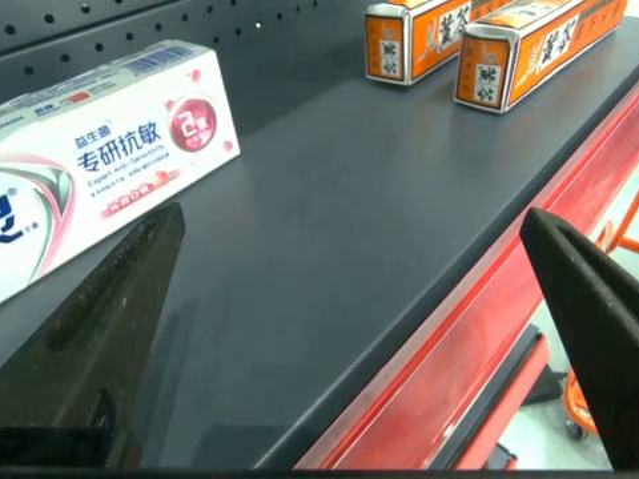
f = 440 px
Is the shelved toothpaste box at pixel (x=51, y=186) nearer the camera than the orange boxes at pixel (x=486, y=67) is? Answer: yep
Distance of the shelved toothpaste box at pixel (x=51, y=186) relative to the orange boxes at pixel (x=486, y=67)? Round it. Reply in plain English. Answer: Straight-line distance, the orange boxes at pixel (x=486, y=67) to the shelved toothpaste box at pixel (x=51, y=186): 23cm.
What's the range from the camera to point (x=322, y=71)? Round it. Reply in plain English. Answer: Point (x=322, y=71) sits 32cm from the camera.
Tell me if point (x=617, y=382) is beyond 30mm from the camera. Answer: yep
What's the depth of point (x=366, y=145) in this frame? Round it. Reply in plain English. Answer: Point (x=366, y=145) is at a depth of 24cm.
